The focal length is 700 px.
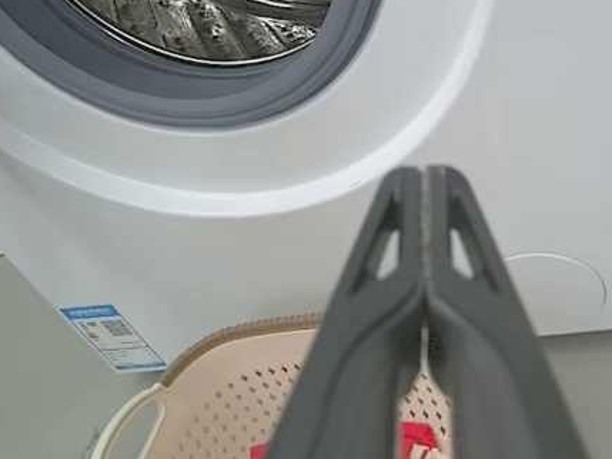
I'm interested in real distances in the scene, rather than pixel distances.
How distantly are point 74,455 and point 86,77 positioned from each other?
453mm

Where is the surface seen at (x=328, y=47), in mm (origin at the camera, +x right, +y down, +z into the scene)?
(15, -130, 495)

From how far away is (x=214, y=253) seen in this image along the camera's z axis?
66.3 cm

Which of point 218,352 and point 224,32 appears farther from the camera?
point 224,32

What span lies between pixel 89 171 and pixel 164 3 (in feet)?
0.90

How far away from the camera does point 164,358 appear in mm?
817

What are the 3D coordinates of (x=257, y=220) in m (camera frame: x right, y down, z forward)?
(-0.041, -0.009, 0.616)

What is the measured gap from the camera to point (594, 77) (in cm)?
44.1

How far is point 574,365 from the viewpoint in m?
0.65

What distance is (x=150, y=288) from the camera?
0.72 meters

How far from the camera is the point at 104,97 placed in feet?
1.94

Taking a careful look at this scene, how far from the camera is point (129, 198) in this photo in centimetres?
64.3

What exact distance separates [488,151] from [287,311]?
0.28 meters

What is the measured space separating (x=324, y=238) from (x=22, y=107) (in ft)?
0.90

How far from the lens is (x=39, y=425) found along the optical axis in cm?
90.7

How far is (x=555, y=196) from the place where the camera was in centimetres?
52.2

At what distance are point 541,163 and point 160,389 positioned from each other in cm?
36.7

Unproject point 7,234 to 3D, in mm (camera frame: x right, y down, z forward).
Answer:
(-279, 2, 714)

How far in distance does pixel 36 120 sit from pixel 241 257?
0.685ft
